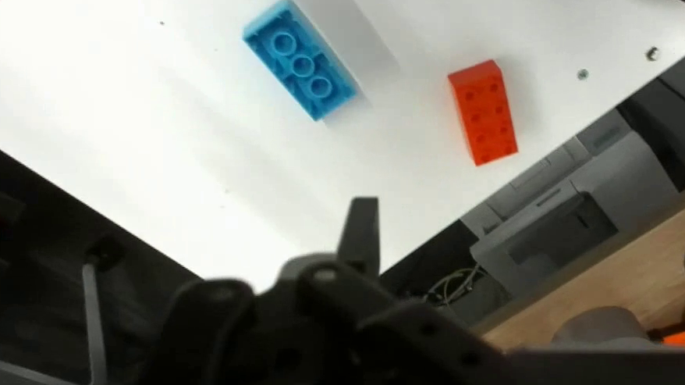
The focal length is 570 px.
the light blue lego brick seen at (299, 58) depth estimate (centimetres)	33.4
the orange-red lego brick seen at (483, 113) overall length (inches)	2.5
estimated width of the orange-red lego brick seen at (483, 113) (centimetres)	3.2
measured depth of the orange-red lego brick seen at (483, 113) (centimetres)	36.6
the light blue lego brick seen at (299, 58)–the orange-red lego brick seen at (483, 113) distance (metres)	0.118
